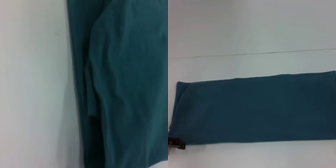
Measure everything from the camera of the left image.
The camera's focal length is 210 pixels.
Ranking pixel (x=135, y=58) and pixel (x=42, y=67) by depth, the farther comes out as pixel (x=135, y=58).
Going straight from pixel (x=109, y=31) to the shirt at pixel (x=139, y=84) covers 62 mm.
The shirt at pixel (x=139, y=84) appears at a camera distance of 224 mm.
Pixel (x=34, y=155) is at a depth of 166 mm.
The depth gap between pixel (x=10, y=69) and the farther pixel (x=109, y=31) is 46 mm.
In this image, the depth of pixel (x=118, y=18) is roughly 223 mm.
